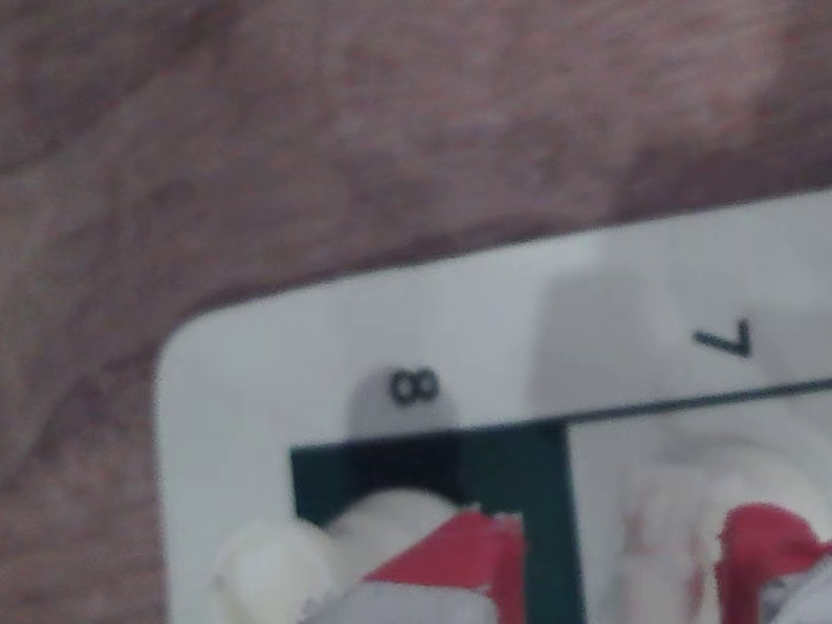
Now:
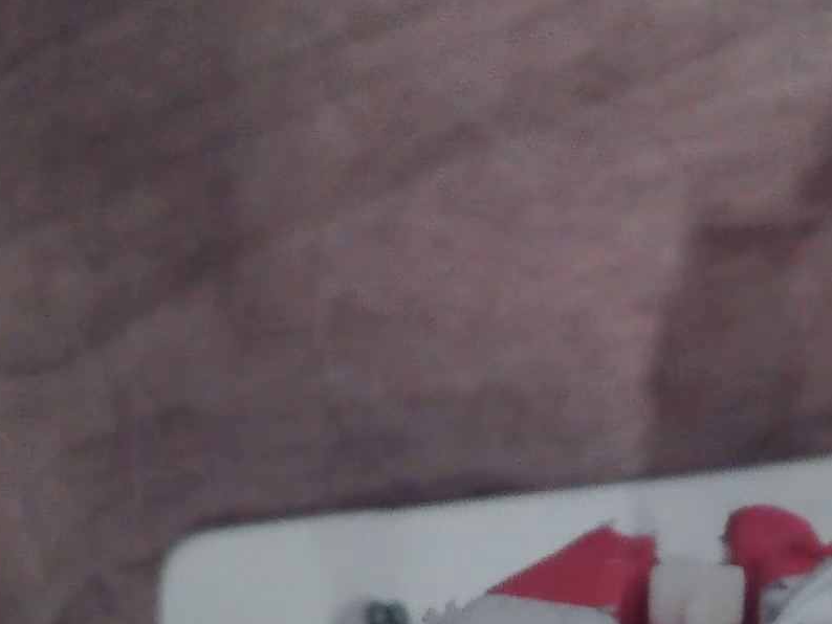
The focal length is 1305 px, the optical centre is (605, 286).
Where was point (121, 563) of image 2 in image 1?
[109, 367]
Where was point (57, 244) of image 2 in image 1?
[42, 33]
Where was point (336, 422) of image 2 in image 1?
[352, 179]
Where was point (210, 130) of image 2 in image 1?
out of view
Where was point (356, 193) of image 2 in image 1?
out of view
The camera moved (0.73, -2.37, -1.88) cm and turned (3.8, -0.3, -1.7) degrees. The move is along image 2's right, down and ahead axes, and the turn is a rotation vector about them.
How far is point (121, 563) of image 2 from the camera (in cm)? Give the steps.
In image 1: (109, 367)
Lens distortion: too large to triangulate
Depth by eye ≈ 19.2 cm
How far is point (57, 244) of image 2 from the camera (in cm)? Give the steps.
In image 1: (42, 33)
Lens distortion: too large to triangulate
Depth by eye ≈ 21.0 cm
